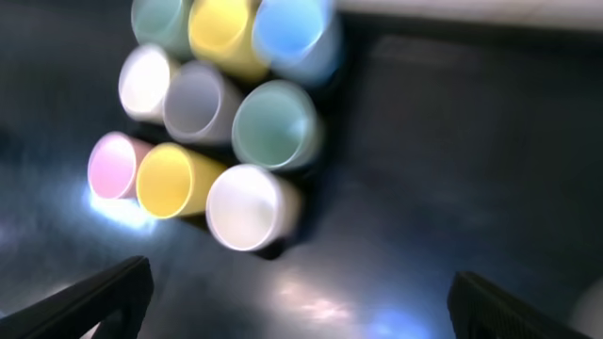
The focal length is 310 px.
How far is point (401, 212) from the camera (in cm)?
31.0
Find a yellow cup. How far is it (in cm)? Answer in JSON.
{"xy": [179, 173], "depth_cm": 34.8}
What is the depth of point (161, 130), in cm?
42.4
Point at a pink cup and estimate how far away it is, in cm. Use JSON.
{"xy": [120, 151], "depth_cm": 36.0}
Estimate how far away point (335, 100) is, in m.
0.34
